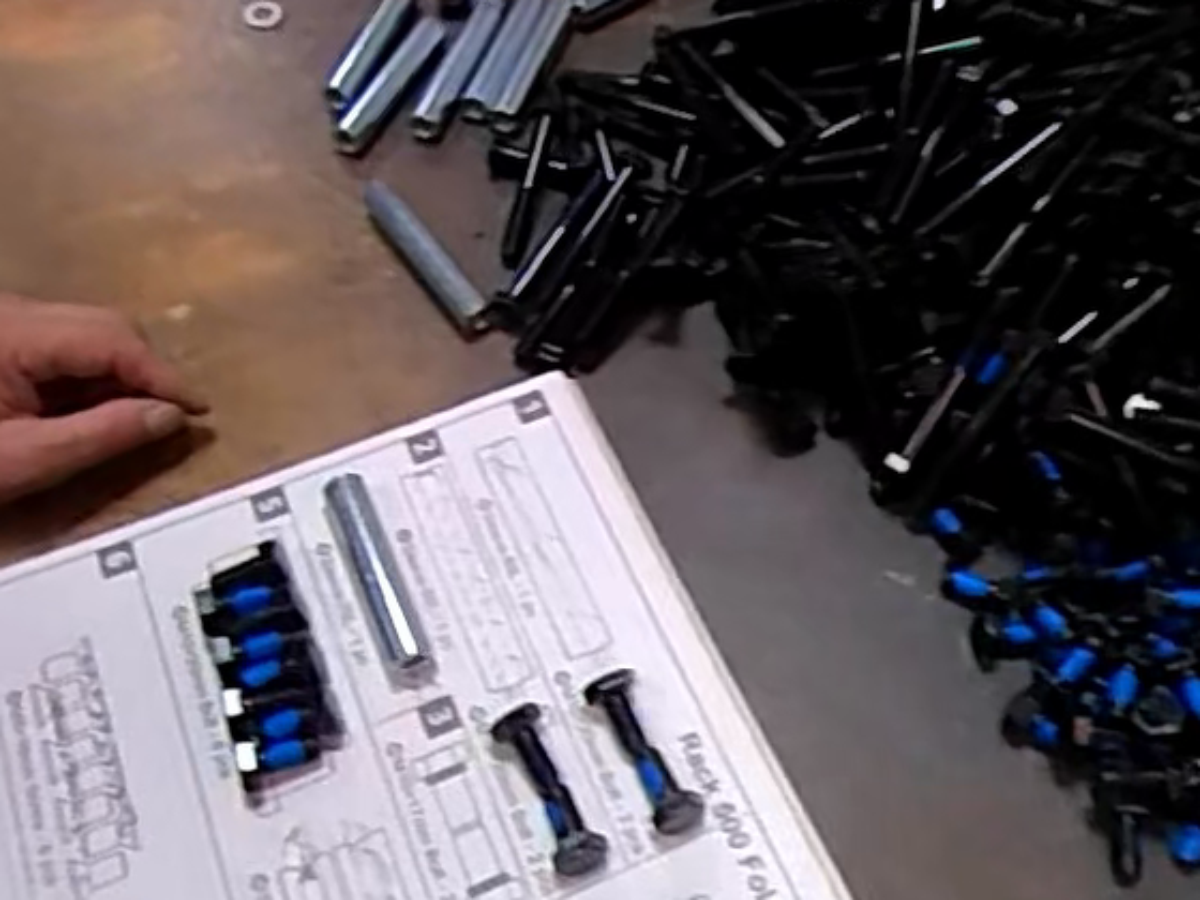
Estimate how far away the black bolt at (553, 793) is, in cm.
38.3
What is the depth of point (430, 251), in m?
0.531
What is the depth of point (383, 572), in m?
0.413
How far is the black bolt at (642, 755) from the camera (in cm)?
38.5
